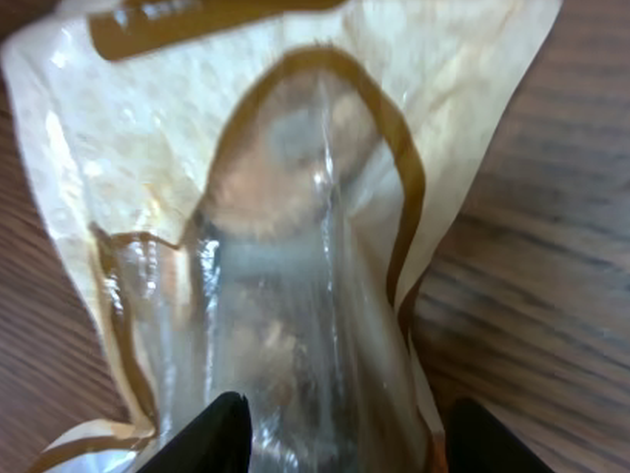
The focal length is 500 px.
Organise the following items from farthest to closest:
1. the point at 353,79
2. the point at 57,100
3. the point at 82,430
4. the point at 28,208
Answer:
the point at 28,208, the point at 82,430, the point at 57,100, the point at 353,79

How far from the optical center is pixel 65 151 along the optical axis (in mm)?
139

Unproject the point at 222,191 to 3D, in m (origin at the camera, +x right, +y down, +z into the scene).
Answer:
(-0.022, -0.011, 0.123)

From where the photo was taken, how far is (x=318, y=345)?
0.116 metres

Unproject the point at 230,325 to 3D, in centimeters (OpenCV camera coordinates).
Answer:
(-2.1, 2.2, 12.5)

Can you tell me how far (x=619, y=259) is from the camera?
0.375 ft

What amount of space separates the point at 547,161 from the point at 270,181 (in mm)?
70

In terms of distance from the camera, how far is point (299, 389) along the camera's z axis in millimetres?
118

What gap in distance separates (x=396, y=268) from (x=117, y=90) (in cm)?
8.4

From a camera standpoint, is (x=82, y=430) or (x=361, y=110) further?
(x=82, y=430)

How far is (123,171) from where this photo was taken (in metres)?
0.132

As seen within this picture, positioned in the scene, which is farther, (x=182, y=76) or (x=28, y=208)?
(x=28, y=208)

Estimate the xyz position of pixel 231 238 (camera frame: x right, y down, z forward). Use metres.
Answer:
(-0.020, 0.000, 0.123)

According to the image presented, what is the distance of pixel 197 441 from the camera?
2.90 inches

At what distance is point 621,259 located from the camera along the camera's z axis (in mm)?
114

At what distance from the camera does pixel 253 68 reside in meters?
0.115

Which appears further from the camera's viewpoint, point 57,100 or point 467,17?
point 57,100

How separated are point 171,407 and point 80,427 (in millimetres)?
51

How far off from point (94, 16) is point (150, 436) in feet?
0.376

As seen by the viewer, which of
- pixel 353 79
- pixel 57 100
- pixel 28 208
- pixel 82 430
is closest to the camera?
pixel 353 79

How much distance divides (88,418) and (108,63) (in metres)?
0.112

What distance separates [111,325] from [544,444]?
0.118 m

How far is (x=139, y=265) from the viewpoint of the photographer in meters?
0.133
